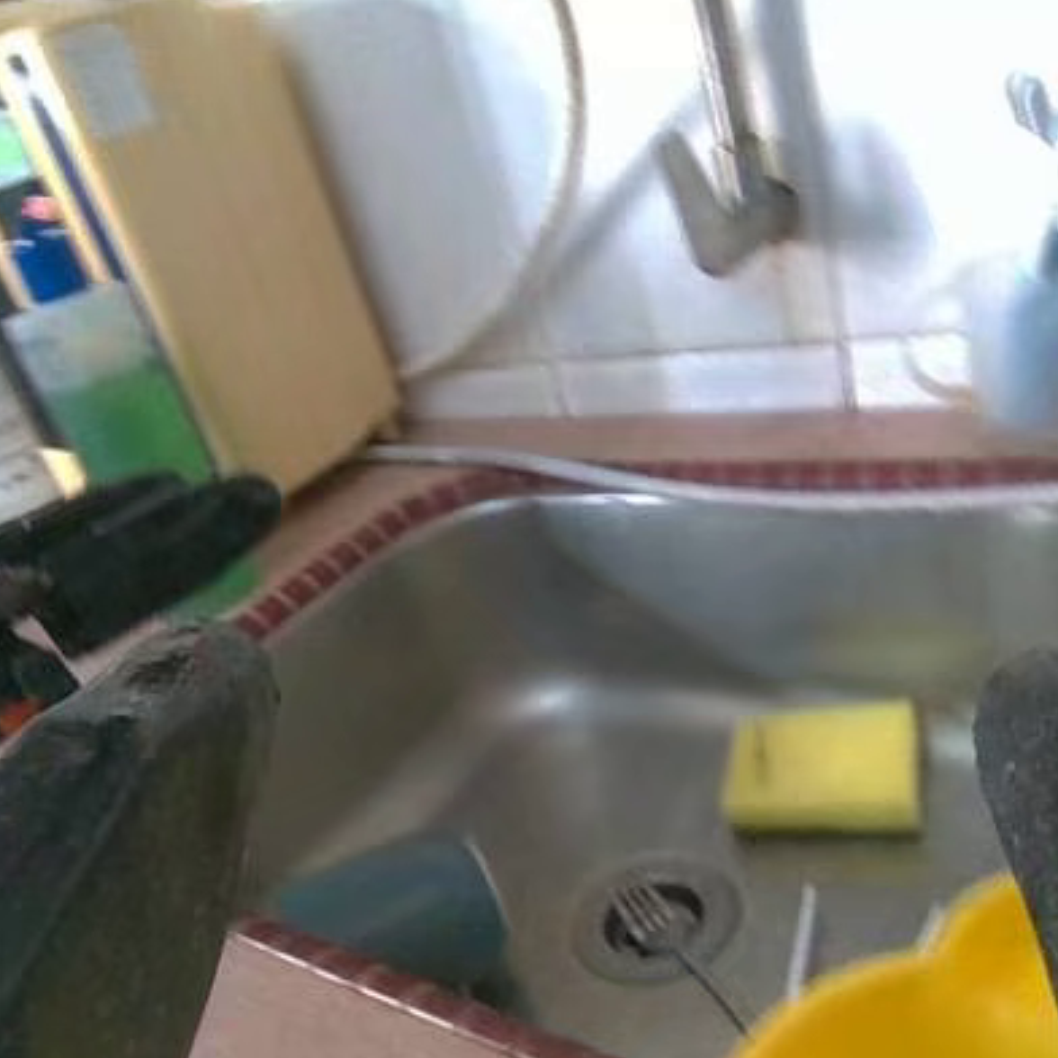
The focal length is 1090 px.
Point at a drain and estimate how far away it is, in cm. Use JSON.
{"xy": [697, 892], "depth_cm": 54.1}
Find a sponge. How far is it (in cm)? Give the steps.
Position in the image: (838, 765)
Opposite edges: (730, 766), (919, 766)
Apparent span = 919 - 730 = 189 px
True span ≈ 9.5 cm
Distance from the camera = focal length · true span / apparent span = 1090 · 9.5 / 189 = 54.8 cm
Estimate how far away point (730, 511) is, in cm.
55.5
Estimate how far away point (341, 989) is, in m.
0.32
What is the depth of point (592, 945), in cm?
53.4
